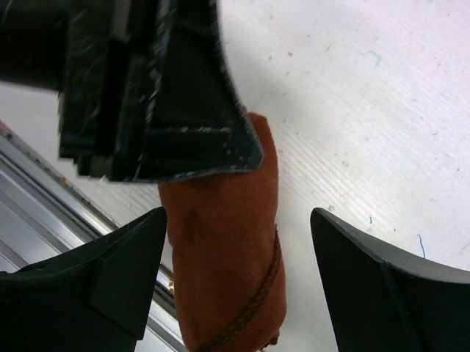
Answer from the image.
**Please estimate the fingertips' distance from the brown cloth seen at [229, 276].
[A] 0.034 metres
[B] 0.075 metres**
A

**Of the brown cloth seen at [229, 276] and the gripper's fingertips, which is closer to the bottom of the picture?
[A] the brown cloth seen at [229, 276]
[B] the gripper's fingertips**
A

